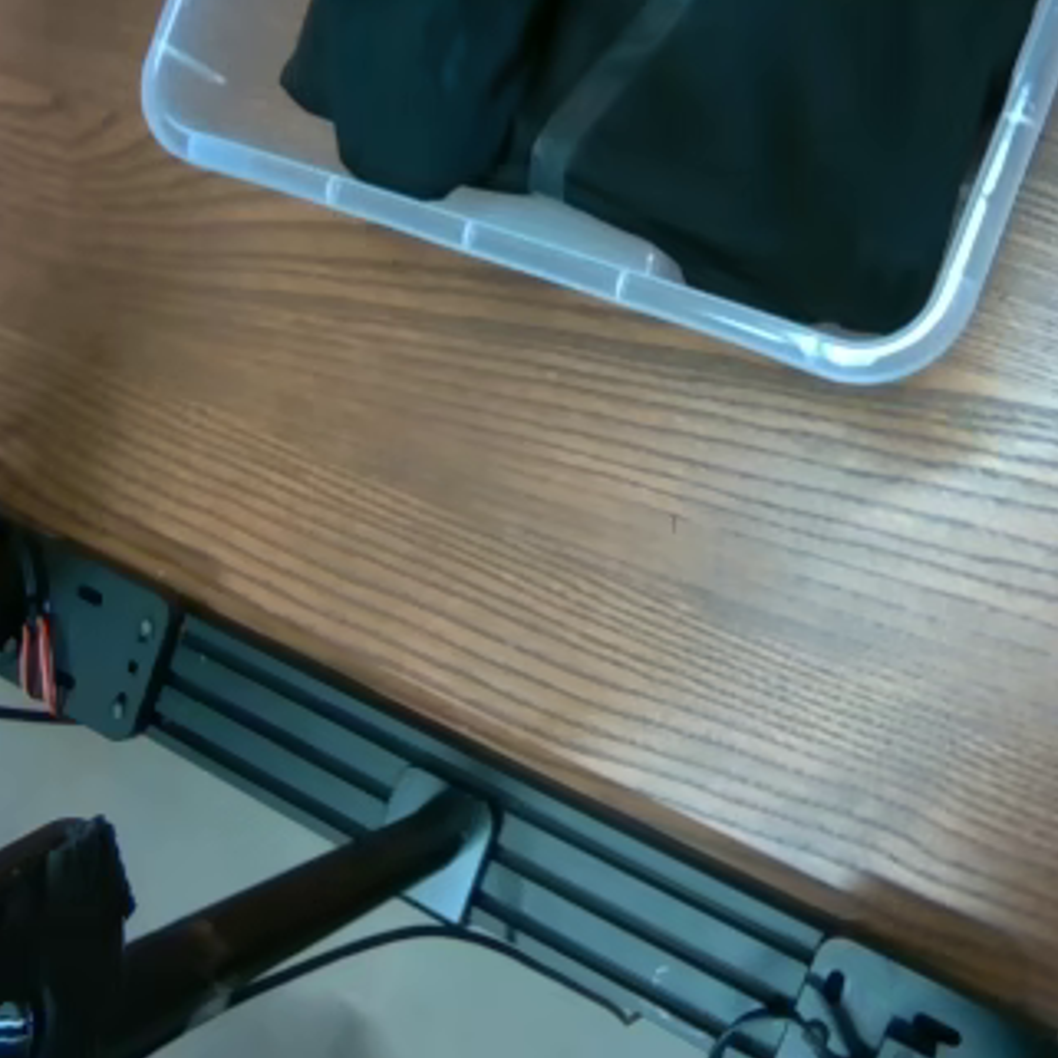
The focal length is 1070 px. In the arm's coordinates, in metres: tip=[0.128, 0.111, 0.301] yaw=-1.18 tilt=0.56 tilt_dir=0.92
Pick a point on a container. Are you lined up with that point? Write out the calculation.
Container: at (229, 126)
Spot straight below the gripper: (882, 624)
Offset right in the image ≈ -0.210 m
Offset up in the image ≈ 0.173 m
Image right, in the arm's axes = (cos(yaw), sin(yaw)) = (cos(-1.18), sin(-1.18)) = (0.381, -0.925)
Image up, in the arm's axes = (-sin(yaw), cos(yaw)) = (0.925, 0.381)
Move = offset right × image right + offset up × image up = -0.210 × (0.381, -0.925) + 0.173 × (0.925, 0.381) = (0.080, 0.260) m
New position = tip + move = (0.128, 0.111) + (0.080, 0.260) = (0.208, 0.371) m
Distance to move = √(0.080² + 0.260²) = 0.272 m
Lined up (within 0.02 m)? 0.272 ≥ 0.02, so no
